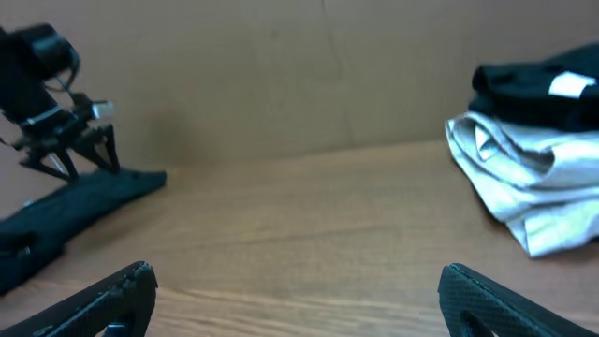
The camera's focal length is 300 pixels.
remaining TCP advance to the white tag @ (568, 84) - 23.3 centimetres
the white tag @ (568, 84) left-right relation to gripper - right
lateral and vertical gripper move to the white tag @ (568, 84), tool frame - right: 26.6 centimetres and up: 2.2 centimetres
